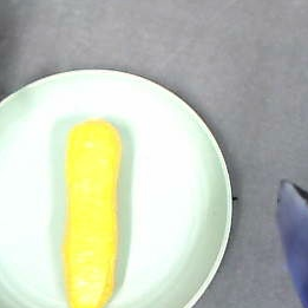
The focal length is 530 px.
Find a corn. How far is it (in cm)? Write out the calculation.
Location: (91, 213)
Endpoints: (65, 218), (118, 221)
Apparent size = √((118 - 65)² + (221 - 218)²) = 53 px
Actual size ≈ 3.5 cm
Distance from the camera = focal length × actual size / apparent size = 530 × 3.5 / 53 = 35.0 cm
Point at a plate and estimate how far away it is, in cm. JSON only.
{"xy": [183, 201], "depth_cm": 38.5}
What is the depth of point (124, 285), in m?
0.362
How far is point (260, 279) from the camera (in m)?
0.364
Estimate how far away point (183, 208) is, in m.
0.383
